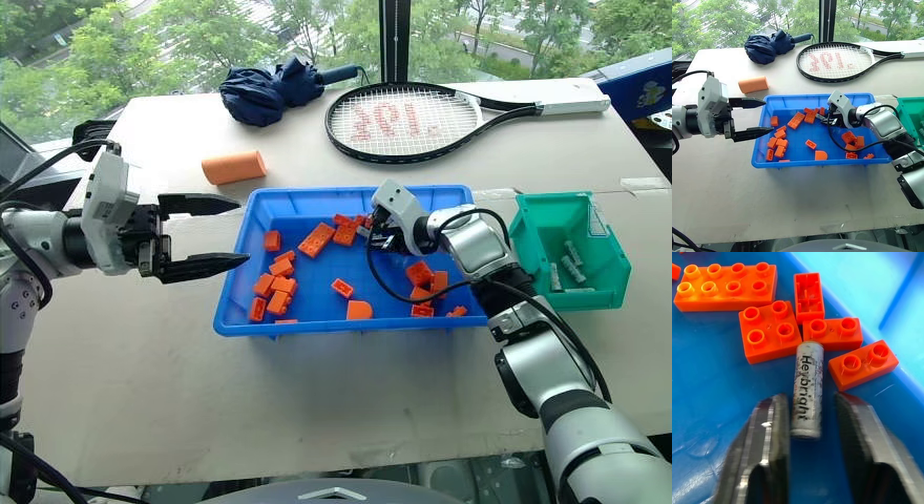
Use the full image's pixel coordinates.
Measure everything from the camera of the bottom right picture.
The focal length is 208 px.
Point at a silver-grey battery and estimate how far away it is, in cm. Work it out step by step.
Location: (807, 388)
Opposite edges: (794, 389), (821, 390)
Size in the image = sqrt((821 - 794)^2 + (390 - 389)^2) = 27 px
Actual size ≈ 1.3 cm
Distance = focal length * actual size / size in the image = 208 * 1.3 / 27 = 10.0 cm
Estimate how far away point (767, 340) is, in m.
0.110
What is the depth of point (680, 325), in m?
0.131
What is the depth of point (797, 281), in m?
0.118
